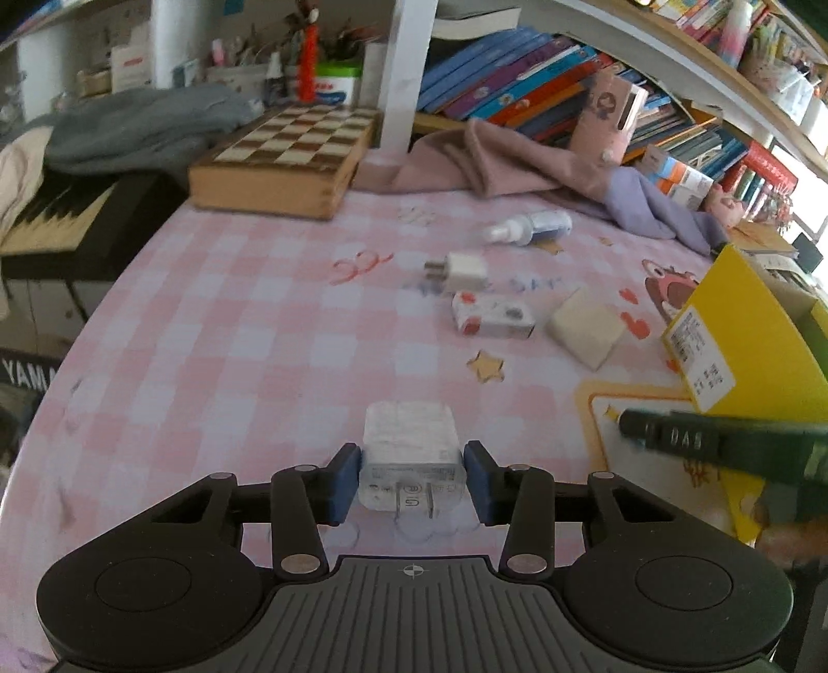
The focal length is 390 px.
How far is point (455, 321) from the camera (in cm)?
26.9
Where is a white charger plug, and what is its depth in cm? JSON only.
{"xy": [408, 456], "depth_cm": 13.1}
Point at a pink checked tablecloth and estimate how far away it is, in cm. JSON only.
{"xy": [233, 337], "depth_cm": 22.8}
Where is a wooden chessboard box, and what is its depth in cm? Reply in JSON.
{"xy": [290, 160], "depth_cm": 30.0}
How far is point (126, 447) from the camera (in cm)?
16.6
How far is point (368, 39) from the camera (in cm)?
44.2
